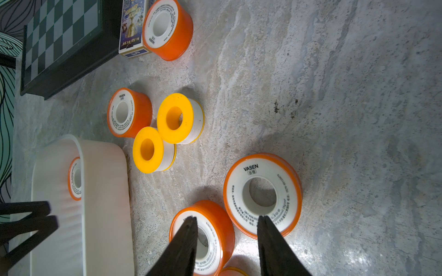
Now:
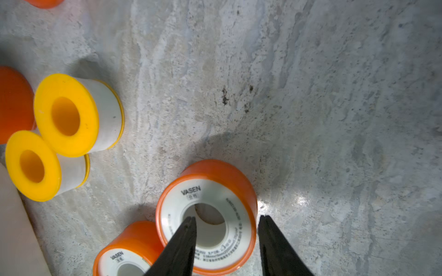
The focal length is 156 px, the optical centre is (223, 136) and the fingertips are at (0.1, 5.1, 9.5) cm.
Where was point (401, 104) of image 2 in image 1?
[430, 110]
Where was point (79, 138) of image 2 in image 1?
[179, 131]
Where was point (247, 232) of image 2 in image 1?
[294, 203]
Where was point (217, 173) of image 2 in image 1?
[270, 156]
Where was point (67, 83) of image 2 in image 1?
[179, 98]
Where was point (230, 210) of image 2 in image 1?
[280, 184]
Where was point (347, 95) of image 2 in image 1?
[377, 103]
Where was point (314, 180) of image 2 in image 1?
[352, 174]
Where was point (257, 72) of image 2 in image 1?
[301, 90]
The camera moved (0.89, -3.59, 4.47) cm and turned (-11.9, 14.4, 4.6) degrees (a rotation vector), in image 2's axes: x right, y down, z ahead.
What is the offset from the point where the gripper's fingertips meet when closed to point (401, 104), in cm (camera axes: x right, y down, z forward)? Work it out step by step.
Same point in image 1: (430, 110)
Lens distortion: small
Corrected for the turn = (430, 110) rotated by (11.9, -14.4, -4.6) degrees = (352, 73)
Disparity in x = 352 - 401 = -49 px
Pixels from centre = 352 - 223 = 129 px
Depth = (focal length * move right - pixels from centre * move ahead) / disparity = (156 * 0.89 - 129 * 4.47) / (-49) = (138.84 - 576.63) / (-49) = -437.79 / (-49) = 8.9 cm
Right of the camera = (x - centre x) * depth / focal length = (401 - 223) * 8.9 / 156 = 10.2 cm
Down from the camera = (y - centre y) * depth / focal length = (104 - 136) * 8.9 / 156 = -1.8 cm
Offset = (right, down, depth) - fingertips = (10.2, -1.8, 8.9) - (0.1, 5.1, 9.5) = (10.1, -6.9, -0.6) cm
Would the fingertips close on that exact spot? no
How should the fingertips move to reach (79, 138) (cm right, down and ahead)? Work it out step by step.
Same point in image 1: (179, 131)
Lens distortion: small
Corrected for the turn = (179, 131) rotated by (11.9, -14.4, -4.6) degrees = (129, 101)
Disparity in x = 129 - 79 = 50 px
Pixels from centre = 129 - 223 = -94 px
Depth = (focal length * move right - pixels from centre * move ahead) / disparity = (156 * 0.89 - (-94) * 4.47) / 50 = (138.84 - (-420.18)) / 50 = 559.02 / 50 = 11.2 cm
Right of the camera = (x - centre x) * depth / focal length = (79 - 223) * 11.2 / 156 = -10.3 cm
Down from the camera = (y - centre y) * depth / focal length = (138 - 136) * 11.2 / 156 = 0.1 cm
Offset = (right, down, depth) - fingertips = (-10.3, 0.1, 11.2) - (0.1, 5.1, 9.5) = (-10.4, -5.0, 1.7) cm
Would the fingertips close on that exact spot? no
